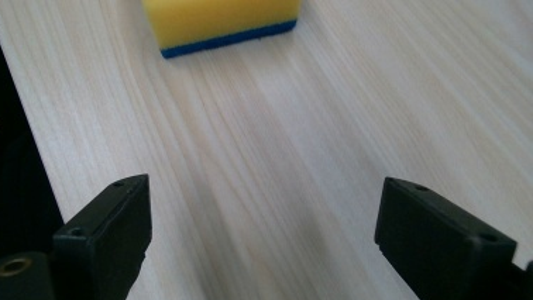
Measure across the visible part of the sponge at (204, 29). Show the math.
True span ≈ 6.8 cm
Opposite edges: (152, 29), (291, 29)
Span in the image = 291 - 152 = 139 px
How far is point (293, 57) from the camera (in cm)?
15.2
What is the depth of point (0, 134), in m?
0.246
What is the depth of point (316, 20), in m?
0.157
